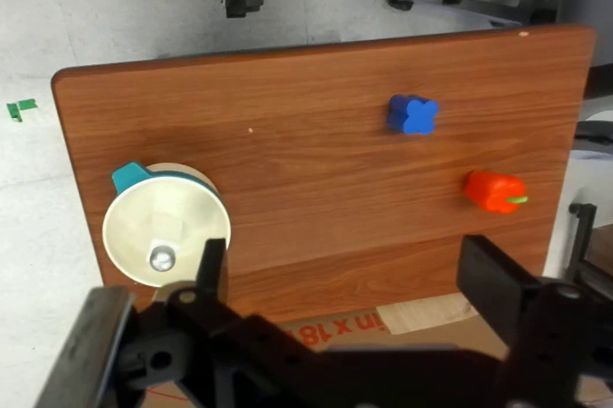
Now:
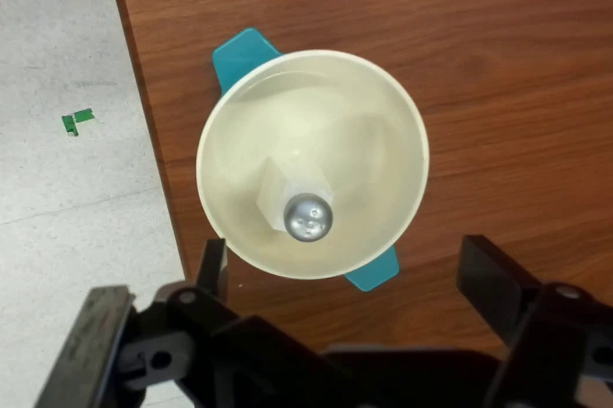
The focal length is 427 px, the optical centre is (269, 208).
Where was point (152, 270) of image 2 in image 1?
[87, 241]
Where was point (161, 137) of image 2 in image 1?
[87, 199]
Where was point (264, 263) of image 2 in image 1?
[144, 280]
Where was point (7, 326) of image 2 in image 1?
out of view
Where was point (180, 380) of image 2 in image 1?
on the gripper
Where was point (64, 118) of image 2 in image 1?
[9, 105]
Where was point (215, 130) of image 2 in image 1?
[117, 208]
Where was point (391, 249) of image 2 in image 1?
hidden
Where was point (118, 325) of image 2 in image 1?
on the gripper
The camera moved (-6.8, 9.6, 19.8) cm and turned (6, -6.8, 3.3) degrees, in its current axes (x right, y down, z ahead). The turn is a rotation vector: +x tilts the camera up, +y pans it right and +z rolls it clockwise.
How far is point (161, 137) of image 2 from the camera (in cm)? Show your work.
In image 1: (87, 199)
Lens distortion: small
Without the rotation = (87, 199) rotated by (-6, 6.8, -3.3) degrees = (145, 252)
Parallax in y = 252 - 137 = 115 px
Pixels from centre = 252 - 208 = 44 px
Depth = (focal length * move down - pixels from centre * move ahead) / parallax = (427 * 9.6 - 44 * 19.8) / 115 = (4099.2 - 871.2) / 115 = 3228 / 115 = 28.1 cm
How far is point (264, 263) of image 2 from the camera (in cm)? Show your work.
In image 1: (144, 280)
Lens distortion: small
Without the rotation = (144, 280) rotated by (-6, 6.8, -3.3) degrees = (201, 330)
Parallax in y = 330 - 263 = 67 px
Pixels from centre = 330 - 208 = 122 px
Depth = (focal length * move down - pixels from centre * move ahead) / parallax = (427 * 9.6 - 122 * 19.8) / 67 = (4099.2 - 2415.6) / 67 = 1683.6 / 67 = 25.1 cm
